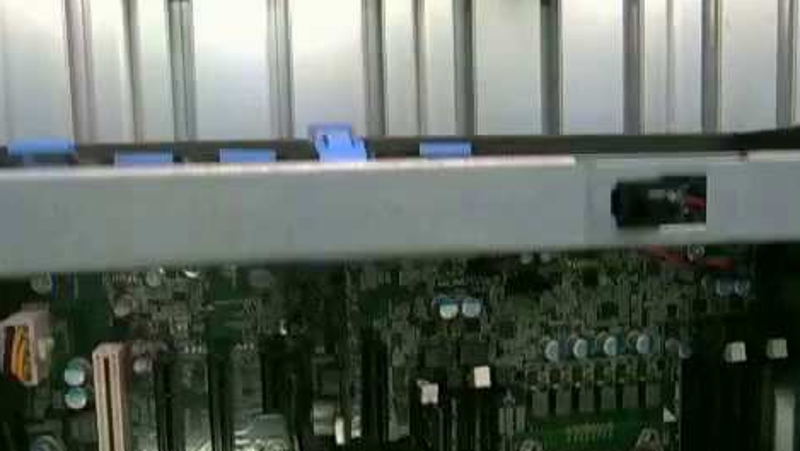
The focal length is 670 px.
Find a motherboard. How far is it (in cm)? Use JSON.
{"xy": [509, 385], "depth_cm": 28.3}
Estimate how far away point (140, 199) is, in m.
0.110
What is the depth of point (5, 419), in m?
0.204
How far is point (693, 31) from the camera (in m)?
0.306
